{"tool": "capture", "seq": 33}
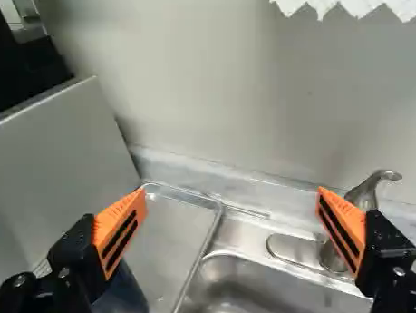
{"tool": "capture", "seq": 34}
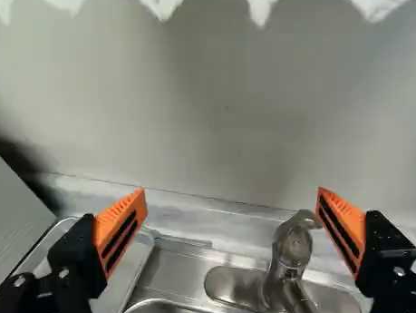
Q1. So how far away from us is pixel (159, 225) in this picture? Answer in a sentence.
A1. Relative to the camera, pixel (159, 225) sits at a depth of 19.1 inches.

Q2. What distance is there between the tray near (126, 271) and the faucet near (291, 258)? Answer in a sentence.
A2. Measured point to point, the tray near (126, 271) and the faucet near (291, 258) are 12.9 inches apart.

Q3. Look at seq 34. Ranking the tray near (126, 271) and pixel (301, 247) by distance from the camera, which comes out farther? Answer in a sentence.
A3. Looking at the tray near (126, 271) and pixel (301, 247), the one further back is the tray near (126, 271).

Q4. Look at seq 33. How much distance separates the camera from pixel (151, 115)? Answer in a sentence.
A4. From the lens, pixel (151, 115) is about 20.5 inches away.

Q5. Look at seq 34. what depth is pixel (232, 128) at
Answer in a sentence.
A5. Pixel (232, 128) has a depth from the camera of 12.0 inches.

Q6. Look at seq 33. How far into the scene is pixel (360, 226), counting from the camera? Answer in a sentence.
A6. From where the picture was taken, pixel (360, 226) is about 4.8 inches away.

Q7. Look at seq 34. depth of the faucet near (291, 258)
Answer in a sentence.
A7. The z-distance from the camera to the faucet near (291, 258) is 10.1 inches.

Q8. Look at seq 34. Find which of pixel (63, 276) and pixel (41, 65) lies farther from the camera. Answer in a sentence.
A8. Between pixel (63, 276) and pixel (41, 65), the one lying at greater depth is pixel (41, 65).

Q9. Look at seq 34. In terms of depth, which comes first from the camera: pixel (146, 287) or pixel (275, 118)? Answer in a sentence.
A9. Of pixel (146, 287) and pixel (275, 118), nearest the camera position is pixel (275, 118).

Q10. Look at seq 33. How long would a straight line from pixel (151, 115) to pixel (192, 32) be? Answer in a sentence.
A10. Going straight from pixel (151, 115) to pixel (192, 32) covers 8.9 inches.

